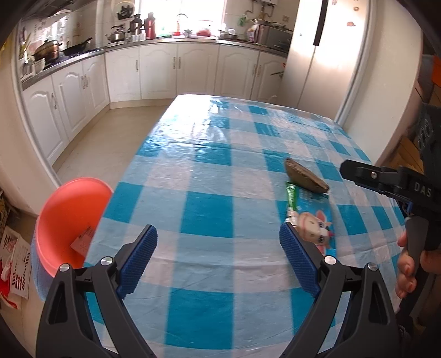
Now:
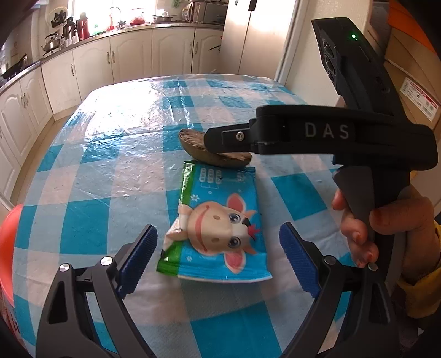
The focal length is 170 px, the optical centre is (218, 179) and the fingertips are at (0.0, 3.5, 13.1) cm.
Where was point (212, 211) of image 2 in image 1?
[309, 218]
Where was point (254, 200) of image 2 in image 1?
[330, 216]
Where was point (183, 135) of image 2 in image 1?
[289, 163]
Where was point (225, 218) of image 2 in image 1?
[316, 223]
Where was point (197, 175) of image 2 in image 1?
[298, 193]
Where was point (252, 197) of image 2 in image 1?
[329, 214]
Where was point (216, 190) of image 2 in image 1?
[309, 206]
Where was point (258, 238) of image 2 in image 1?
[332, 239]
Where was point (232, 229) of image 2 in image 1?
[320, 231]
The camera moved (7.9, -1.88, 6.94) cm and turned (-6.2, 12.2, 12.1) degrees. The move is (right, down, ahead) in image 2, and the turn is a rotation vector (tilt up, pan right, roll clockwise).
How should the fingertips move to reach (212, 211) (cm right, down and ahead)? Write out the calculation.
In image 1: (309, 218)
Lens distortion: too large to triangulate
Depth ~ 13.2 cm
Right of the camera = (x - centre x) * depth / focal length = (212 - 218) * 13.2 / 170 = -0.5 cm
Down from the camera = (y - centre y) * depth / focal length = (211 - 179) * 13.2 / 170 = 2.5 cm
Offset = (right, down, depth) - fingertips = (-0.5, 2.5, 13.2) - (0.0, 3.5, 13.1) = (-0.5, -1.0, 0.1) cm
Would the fingertips close on that exact spot? yes
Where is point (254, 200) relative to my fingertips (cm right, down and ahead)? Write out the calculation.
In image 1: (330, 216)
Lens distortion: too large to triangulate
Depth ~ 14.5 cm
Right of the camera = (x - centre x) * depth / focal length = (254 - 218) * 14.5 / 170 = 3.1 cm
Down from the camera = (y - centre y) * depth / focal length = (200 - 179) * 14.5 / 170 = 1.8 cm
Offset = (right, down, depth) - fingertips = (3.1, 1.8, 14.5) - (0.0, 3.5, 13.1) = (3.1, -1.7, 1.4) cm
Would the fingertips close on that exact spot? no
